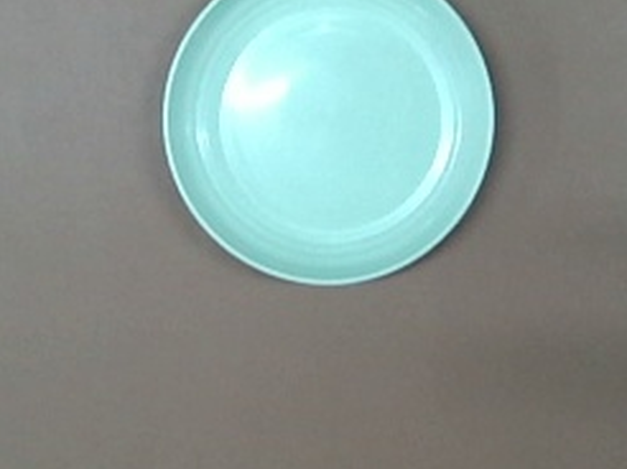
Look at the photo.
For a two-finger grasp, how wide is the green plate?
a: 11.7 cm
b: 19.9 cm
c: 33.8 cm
b: 19.9 cm
